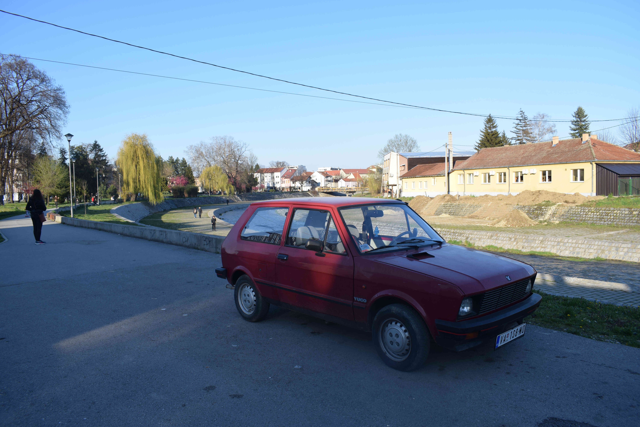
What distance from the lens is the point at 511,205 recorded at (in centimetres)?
3462

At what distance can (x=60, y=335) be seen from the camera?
524 cm

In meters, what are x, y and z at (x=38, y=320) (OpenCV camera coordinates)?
(-4.22, 1.60, 5.89)

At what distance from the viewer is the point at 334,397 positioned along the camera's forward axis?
11.7ft

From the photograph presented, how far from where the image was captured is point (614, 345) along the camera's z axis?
15.0ft

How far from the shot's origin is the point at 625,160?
3528 centimetres

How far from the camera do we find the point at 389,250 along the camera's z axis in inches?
177

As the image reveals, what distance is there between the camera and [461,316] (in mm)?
3672

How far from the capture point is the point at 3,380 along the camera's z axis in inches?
156

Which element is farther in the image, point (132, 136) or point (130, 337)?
point (132, 136)

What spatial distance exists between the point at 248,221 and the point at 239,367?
235 centimetres

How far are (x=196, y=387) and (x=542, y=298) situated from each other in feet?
14.8

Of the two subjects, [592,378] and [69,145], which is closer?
[592,378]

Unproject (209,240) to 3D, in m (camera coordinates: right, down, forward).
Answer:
(-3.50, 0.85, 12.40)

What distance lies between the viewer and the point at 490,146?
7575cm

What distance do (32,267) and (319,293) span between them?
9.29 meters

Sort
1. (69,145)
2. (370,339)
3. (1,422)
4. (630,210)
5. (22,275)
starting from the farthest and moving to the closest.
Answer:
(69,145) > (630,210) > (22,275) > (370,339) > (1,422)

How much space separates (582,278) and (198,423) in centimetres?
899

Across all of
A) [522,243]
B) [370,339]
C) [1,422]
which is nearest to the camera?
[1,422]

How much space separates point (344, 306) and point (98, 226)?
20566mm

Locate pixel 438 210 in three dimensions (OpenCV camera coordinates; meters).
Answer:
(12.91, -0.36, 42.62)

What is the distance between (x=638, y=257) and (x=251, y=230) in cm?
1627
